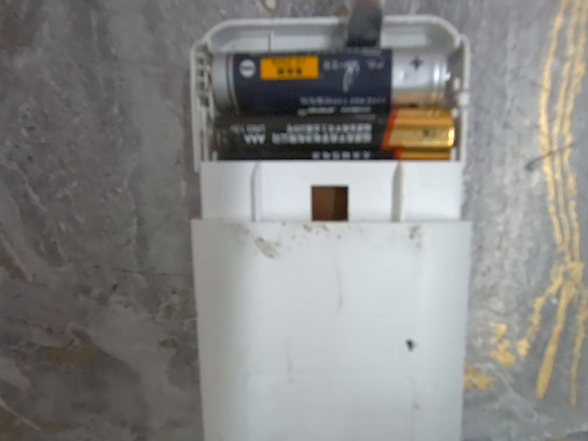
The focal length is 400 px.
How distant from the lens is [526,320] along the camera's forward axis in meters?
0.086

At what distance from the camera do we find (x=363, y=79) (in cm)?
7.5

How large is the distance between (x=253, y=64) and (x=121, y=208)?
4.4 cm

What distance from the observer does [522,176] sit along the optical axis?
0.270ft

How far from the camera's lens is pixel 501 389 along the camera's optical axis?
88 mm

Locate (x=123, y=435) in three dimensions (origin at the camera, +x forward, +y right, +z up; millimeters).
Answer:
(103, -43, -52)

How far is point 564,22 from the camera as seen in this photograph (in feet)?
0.256

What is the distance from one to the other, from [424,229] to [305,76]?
3.4 centimetres

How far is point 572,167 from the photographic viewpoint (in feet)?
0.265

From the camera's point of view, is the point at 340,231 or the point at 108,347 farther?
the point at 108,347

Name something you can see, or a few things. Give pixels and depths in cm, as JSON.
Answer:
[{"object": "white plastic remote control", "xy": [327, 342], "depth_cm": 7.1}]

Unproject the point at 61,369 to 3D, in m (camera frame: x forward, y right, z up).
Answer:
(0.103, -0.057, -0.035)

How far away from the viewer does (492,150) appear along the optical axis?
0.083m

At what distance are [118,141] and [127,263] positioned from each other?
0.026 meters

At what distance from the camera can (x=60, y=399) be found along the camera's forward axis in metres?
0.104

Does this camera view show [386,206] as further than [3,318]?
No

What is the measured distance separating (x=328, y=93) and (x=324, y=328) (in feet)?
0.134
